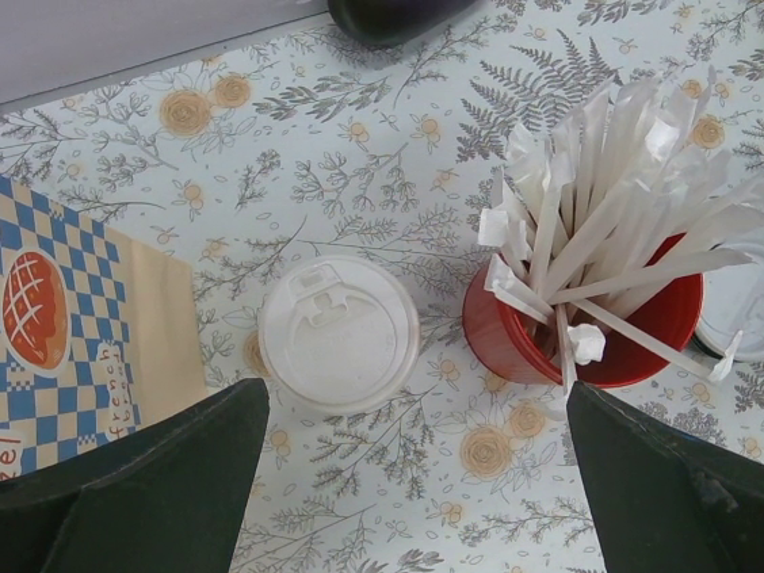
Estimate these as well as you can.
> In which lateral direction, left or right, does the white lid near (x=339, y=324) sit relative to the gripper? Reply in plain English.
The white lid near (x=339, y=324)? left.
> How far forward is the red cup, measured from the fingertips along where the gripper points? Reply in plain English.
8.4 cm more.
> The red cup sideways from the fingers: how far? Reply in plain English.
Roughly 11.3 cm right.
> Determine if the end effector, advanced 5 cm along its pointing direction, would still be short of the white lid near (x=339, y=324). (yes/no)
yes
